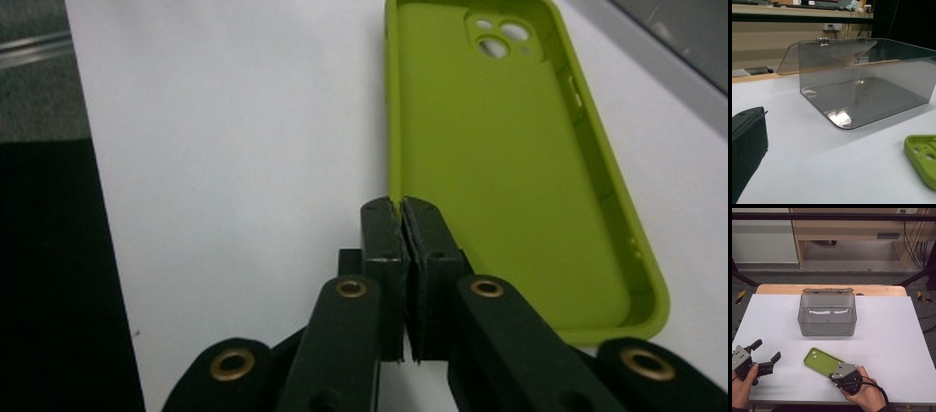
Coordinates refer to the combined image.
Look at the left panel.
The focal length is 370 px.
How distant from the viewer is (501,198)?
0.433ft

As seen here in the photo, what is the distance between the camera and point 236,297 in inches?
4.48

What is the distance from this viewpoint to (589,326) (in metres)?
0.104

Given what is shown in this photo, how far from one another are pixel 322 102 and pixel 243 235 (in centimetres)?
6.6

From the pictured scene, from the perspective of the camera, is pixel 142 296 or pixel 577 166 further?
pixel 577 166

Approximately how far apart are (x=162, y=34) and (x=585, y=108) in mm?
185

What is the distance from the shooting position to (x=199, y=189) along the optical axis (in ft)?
0.426

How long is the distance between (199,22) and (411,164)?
0.122 m

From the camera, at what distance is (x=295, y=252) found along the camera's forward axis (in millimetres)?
122

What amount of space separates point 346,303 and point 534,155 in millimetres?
114

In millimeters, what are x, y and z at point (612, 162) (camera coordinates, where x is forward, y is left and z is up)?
(133, -90, 16)

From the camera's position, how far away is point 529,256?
0.118 m

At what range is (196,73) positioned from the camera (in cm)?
15.6

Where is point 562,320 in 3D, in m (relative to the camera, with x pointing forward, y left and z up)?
(0.105, -0.057, -0.032)

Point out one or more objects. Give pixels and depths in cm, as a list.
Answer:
- case (506, 162): 14.3 cm

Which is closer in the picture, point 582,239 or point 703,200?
point 582,239

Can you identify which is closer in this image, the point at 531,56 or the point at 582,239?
the point at 582,239

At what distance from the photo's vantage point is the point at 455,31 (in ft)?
0.586
